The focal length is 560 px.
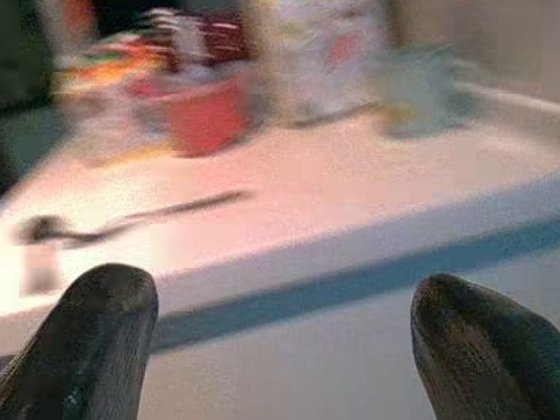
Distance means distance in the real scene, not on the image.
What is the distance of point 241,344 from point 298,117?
36.3 centimetres

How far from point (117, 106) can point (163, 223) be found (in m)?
0.333

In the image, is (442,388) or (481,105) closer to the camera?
(442,388)

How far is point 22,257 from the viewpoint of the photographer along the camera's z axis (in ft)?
1.605

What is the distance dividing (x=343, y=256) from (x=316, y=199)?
0.085 metres

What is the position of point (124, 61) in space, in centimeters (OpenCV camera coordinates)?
(-22.3, -21.1, 78.2)

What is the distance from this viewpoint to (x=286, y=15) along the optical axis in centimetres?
66.7

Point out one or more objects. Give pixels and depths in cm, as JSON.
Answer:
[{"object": "spoon", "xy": [129, 218], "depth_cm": 53.1}]

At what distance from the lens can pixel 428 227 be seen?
40.6 cm

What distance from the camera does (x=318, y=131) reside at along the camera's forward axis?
681mm

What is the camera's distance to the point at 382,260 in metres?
0.408

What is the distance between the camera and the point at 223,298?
399 millimetres

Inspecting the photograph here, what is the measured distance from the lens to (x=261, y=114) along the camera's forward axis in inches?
30.55

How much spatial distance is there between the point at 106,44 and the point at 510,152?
632 mm

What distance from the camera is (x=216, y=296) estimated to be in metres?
0.397

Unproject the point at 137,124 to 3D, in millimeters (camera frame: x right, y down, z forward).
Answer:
(-203, -121, 775)

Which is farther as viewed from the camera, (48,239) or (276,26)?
(276,26)

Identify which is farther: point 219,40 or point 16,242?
point 219,40
